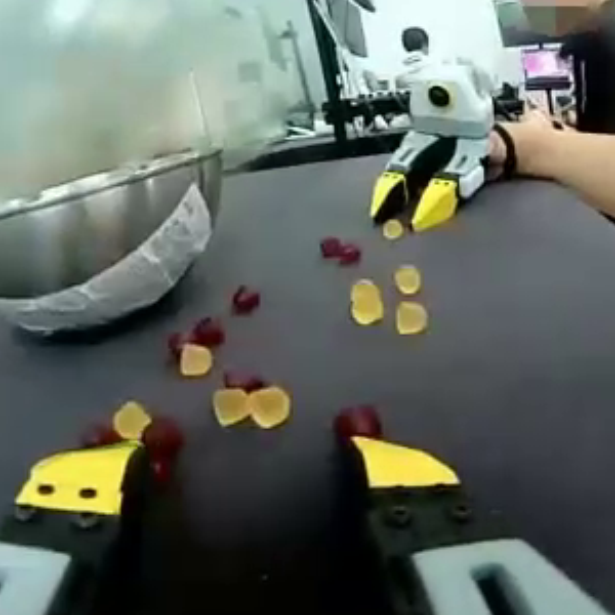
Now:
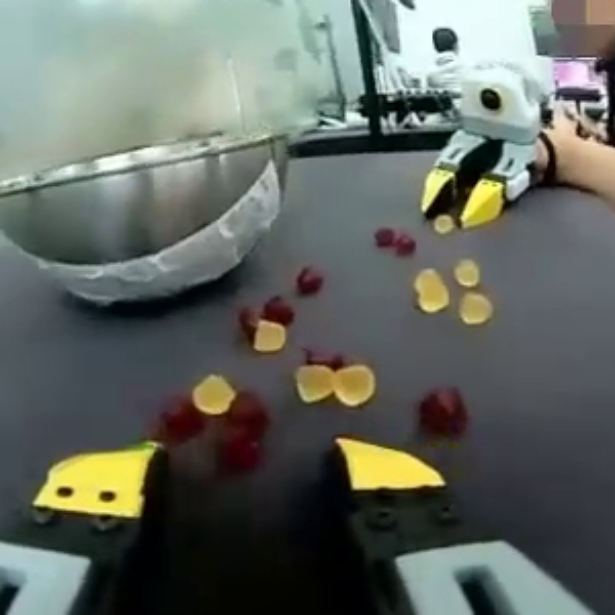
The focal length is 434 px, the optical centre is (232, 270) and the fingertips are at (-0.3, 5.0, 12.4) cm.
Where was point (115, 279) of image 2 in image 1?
[48, 311]
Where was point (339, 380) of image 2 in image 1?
[254, 402]
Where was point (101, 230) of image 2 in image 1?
[37, 263]
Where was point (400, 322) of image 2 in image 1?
[334, 337]
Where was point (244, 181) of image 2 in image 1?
[168, 205]
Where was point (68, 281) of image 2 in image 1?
[10, 314]
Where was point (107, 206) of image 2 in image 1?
[41, 238]
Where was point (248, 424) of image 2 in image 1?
[162, 449]
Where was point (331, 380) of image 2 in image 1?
[246, 403]
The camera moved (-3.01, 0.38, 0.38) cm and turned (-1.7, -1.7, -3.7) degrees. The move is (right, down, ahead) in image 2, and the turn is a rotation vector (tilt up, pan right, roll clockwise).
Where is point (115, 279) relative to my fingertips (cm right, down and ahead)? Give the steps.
Same point in image 1: (48, 311)
Lens distortion: too large to triangulate
Depth ≈ 21.8 cm
Right of the camera = (x - centre x) · depth / focal length = (115 - 232) · 21.8 / 434 = -5.9 cm
Down from the camera = (y - centre y) · depth / focal length = (279 - 270) · 21.8 / 434 = 0.5 cm
From the fingertips = (right, down, depth) - fingertips = (-5.9, 0.5, 21.8) - (-0.3, 5.0, 12.4) = (-5.6, -4.5, 9.4) cm
If I closed now, would that point be between the fingertips? no
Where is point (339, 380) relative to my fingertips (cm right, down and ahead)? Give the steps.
Same point in image 1: (254, 402)
Lens distortion: small
Corrected for the turn = (254, 402) rotated by (1.7, 1.7, 3.7) degrees = (259, 390)
Disparity in x = 259 - 339 = -80 px
Pixels from centre = 259 - 232 = 27 px
Depth = (focal length · move right - pixels from centre · move ahead) / disparity = (434 · (-3.01) - 27 · 0.38) / (-80) = (-1306.34 - 10.26) / (-80) = -1316.6 / (-80) = 16.5 cm
Right of the camera ≈ 4.2 cm
Down from the camera ≈ 4.3 cm
From the fingertips = (right, down, depth) - fingertips = (4.2, 4.3, 16.5) - (-0.3, 5.0, 12.4) = (4.5, -0.7, 4.1) cm
If I closed now, would that point be between the fingertips? no
